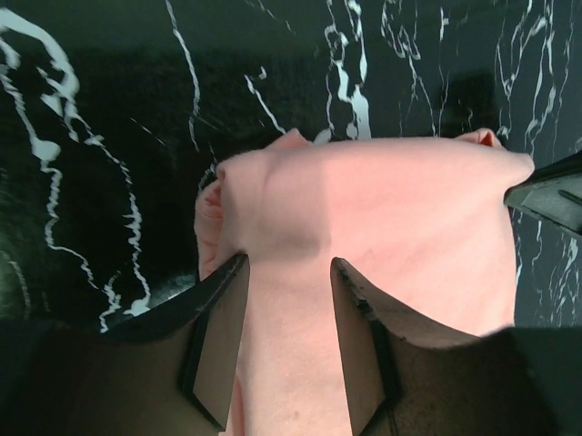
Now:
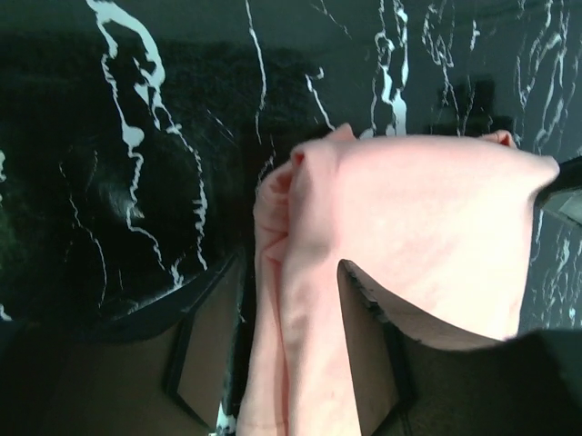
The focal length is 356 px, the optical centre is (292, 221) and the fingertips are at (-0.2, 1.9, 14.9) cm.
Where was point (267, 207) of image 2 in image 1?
[205, 221]
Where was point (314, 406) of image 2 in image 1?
[274, 426]
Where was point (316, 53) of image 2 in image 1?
[255, 51]
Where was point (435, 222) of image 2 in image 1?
[400, 228]
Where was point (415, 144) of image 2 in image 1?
[370, 149]
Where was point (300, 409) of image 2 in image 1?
[257, 430]
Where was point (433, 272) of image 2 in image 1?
[406, 280]
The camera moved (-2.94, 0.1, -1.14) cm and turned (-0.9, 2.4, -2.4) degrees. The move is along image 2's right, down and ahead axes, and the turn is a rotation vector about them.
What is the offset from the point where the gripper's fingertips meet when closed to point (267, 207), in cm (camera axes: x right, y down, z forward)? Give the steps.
Match in image 1: (205, 221)
Lens distortion: small
Without the rotation = (205, 221) rotated by (0.9, -2.4, 2.4) degrees = (189, 211)
Parallax in x = 189 - 267 = -78 px
Pixels from centre = 189 - 292 = -103 px
Depth = (focal length × move right - pixels from centre × move ahead) / parallax = (356 × (-2.94) - (-103) × (-1.14)) / (-78) = (-1046.64 - 117.42) / (-78) = -1164.06 / (-78) = 14.9 cm
Right of the camera = (x - centre x) × depth / focal length = (267 - 292) × 14.9 / 356 = -1.0 cm
Down from the camera = (y - centre y) × depth / focal length = (207 - 221) × 14.9 / 356 = -0.6 cm
Offset = (right, down, depth) - fingertips = (-1.0, -0.6, 14.9) - (-0.2, 1.9, 14.9) = (-0.8, -2.5, 0.0) cm
Is that point where the fingertips would close? no
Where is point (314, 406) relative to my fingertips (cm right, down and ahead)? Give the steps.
Match in image 1: (274, 426)
Lens distortion: small
Without the rotation = (274, 426) rotated by (0.9, -2.4, 2.4) degrees = (251, 418)
Parallax in x = 251 - 314 = -63 px
Pixels from centre = 251 - 292 = -41 px
Depth = (focal length × move right - pixels from centre × move ahead) / parallax = (356 × (-2.94) - (-41) × (-1.14)) / (-63) = (-1046.64 - 46.74) / (-63) = -1093.38 / (-63) = 17.4 cm
Right of the camera = (x - centre x) × depth / focal length = (314 - 292) × 17.4 / 356 = 1.1 cm
Down from the camera = (y - centre y) × depth / focal length = (406 - 221) × 17.4 / 356 = 9.0 cm
Offset = (right, down, depth) - fingertips = (1.1, 9.0, 17.4) - (-0.2, 1.9, 14.9) = (1.3, 7.1, 2.5) cm
Is that point where the fingertips would close? no
